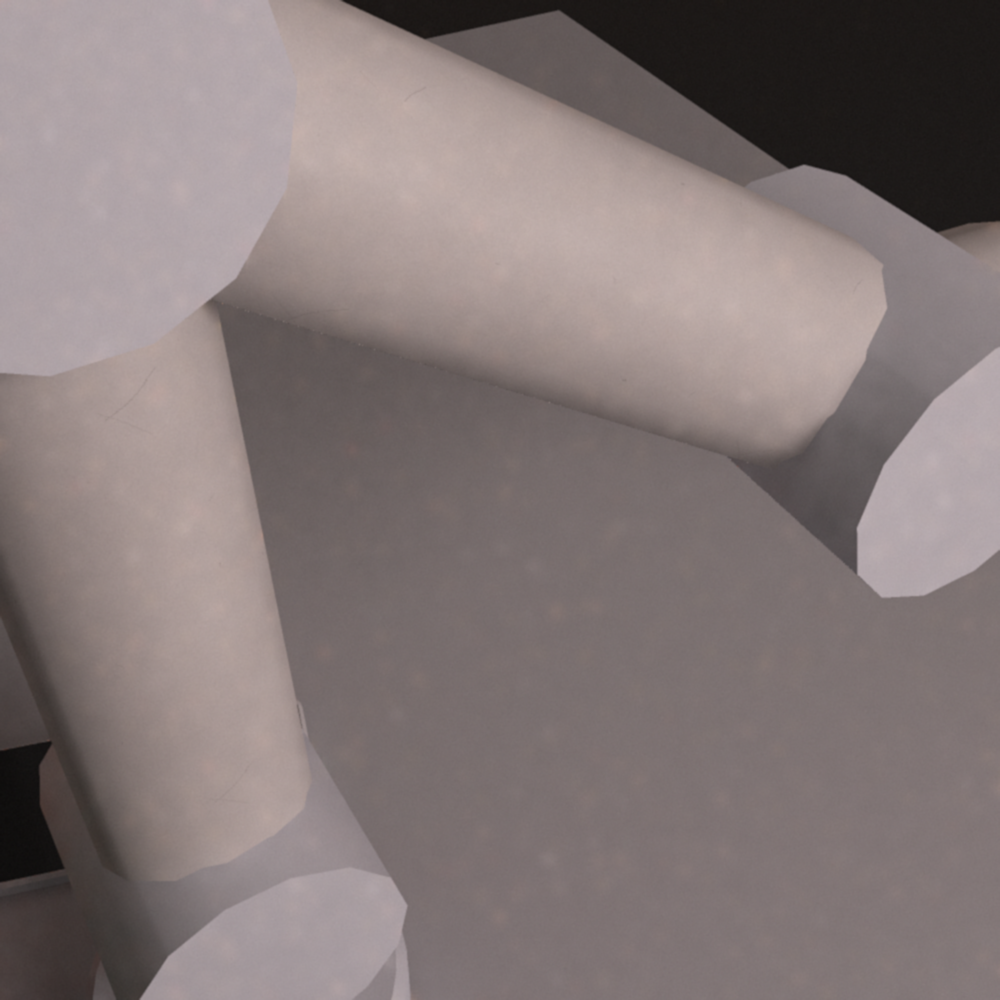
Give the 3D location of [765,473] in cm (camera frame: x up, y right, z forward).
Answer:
(0.7, 7.4, 37.7)

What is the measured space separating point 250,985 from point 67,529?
0.179m

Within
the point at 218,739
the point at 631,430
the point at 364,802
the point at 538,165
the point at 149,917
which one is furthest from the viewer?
the point at 631,430

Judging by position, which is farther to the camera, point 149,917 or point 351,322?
point 149,917

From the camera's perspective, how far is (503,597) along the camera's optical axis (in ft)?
2.210

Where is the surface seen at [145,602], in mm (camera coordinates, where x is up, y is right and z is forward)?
(-24, -82, 309)

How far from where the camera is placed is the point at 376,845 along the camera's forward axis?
22.27 inches

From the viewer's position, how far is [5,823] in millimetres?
564

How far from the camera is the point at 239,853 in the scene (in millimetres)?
385

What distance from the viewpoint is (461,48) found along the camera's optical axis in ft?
3.828

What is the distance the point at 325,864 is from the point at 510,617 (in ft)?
0.932

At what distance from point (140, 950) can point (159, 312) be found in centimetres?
21.2

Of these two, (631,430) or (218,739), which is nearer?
(218,739)

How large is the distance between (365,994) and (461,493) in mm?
312

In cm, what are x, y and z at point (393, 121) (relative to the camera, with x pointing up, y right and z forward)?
(7.4, -2.1, 26.4)

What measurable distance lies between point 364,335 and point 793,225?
0.117m

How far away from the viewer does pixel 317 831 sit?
1.309 ft

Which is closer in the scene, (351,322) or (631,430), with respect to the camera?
(351,322)

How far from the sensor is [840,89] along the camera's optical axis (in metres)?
2.487

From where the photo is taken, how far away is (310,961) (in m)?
0.411

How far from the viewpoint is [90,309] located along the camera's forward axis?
0.793ft

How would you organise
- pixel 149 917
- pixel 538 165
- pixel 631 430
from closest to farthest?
1. pixel 538 165
2. pixel 149 917
3. pixel 631 430

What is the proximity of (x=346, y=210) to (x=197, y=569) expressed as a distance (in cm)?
9.8
